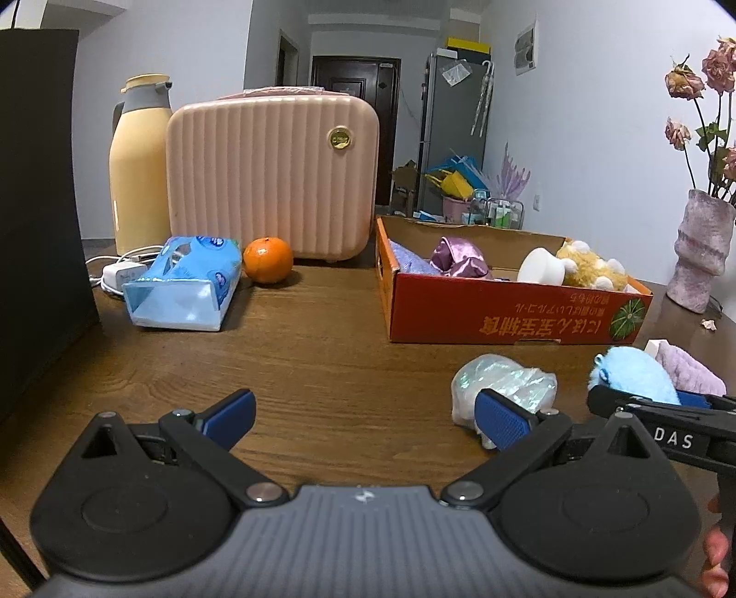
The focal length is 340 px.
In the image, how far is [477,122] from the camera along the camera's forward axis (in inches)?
99.38

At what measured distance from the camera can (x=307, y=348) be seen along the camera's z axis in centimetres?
29.7

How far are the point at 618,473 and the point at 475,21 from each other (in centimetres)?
394.3

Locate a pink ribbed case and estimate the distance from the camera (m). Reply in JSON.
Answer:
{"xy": [272, 175], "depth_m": 0.408}

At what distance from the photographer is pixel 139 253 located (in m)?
0.437

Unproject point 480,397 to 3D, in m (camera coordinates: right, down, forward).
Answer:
(0.046, 0.036, 0.130)

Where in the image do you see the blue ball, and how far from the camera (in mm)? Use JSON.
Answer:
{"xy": [635, 372], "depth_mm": 167}

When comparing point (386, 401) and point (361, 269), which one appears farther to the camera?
point (361, 269)

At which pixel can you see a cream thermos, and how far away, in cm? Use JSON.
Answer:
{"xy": [138, 170], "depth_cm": 41.1}

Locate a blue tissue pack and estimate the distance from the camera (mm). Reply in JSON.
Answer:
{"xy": [184, 285], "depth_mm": 280}

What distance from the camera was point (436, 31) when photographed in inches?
129.16

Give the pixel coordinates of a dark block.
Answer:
[37,207]

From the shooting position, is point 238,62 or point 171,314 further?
point 238,62

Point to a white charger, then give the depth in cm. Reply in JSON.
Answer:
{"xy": [117, 271], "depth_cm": 33.2}

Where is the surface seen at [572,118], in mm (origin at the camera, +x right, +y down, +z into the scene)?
(976, -891, 1232)

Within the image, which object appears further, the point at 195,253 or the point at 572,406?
the point at 195,253

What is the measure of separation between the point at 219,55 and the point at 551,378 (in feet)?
9.470

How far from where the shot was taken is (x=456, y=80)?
7.732ft

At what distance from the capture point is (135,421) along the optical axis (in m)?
0.194

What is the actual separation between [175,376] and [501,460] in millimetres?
255

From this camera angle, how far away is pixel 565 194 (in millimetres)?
1379

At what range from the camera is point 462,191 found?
91.68 inches

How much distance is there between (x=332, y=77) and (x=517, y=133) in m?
3.005
